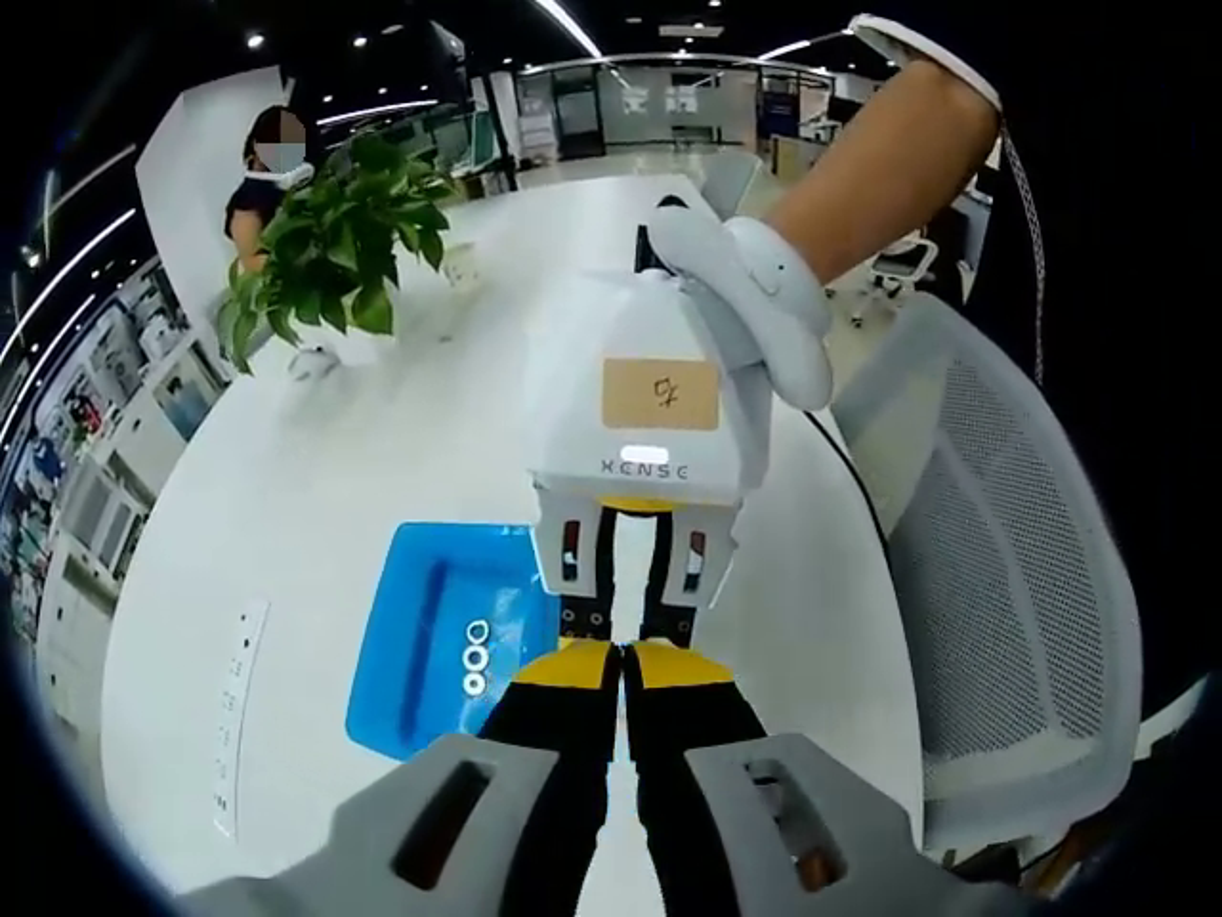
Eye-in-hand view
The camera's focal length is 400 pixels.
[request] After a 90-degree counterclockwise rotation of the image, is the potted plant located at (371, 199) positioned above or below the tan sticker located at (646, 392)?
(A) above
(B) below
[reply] B
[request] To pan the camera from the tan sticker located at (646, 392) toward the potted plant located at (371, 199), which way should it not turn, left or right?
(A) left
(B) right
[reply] B
